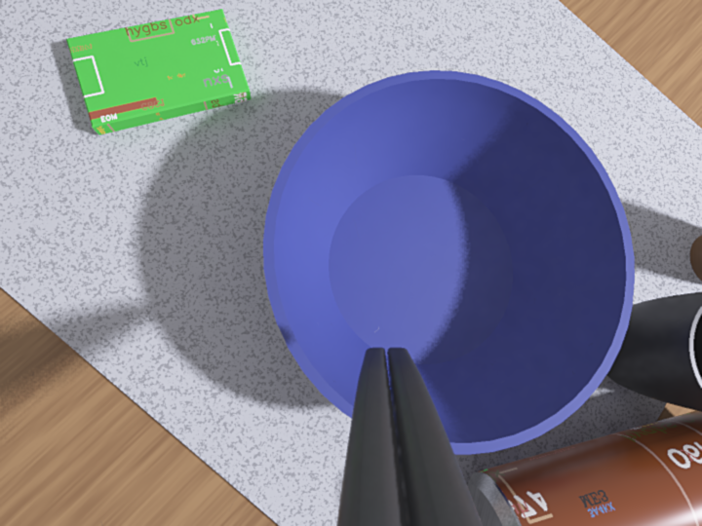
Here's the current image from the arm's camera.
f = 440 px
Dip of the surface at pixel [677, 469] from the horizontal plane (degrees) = 41
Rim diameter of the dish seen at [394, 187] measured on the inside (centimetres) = 14.2
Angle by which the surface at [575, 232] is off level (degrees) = 63
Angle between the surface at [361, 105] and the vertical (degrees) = 15
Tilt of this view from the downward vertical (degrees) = 13
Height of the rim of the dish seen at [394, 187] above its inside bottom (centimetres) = 4.6
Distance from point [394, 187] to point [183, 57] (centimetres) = 11.5
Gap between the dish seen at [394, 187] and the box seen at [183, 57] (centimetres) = 5.3
